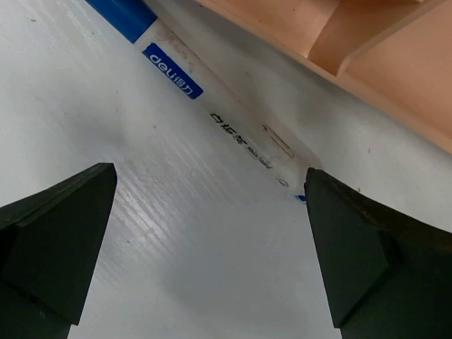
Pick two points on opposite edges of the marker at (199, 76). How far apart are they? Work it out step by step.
Actual size ≈ 1.4 cm
Edges: (183, 92), (208, 68)
Size in pixels = √((208 - 183)² + (92 - 68)²) = 35 px
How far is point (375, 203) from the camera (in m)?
0.102
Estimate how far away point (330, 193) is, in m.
0.114
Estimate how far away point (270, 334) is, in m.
0.219
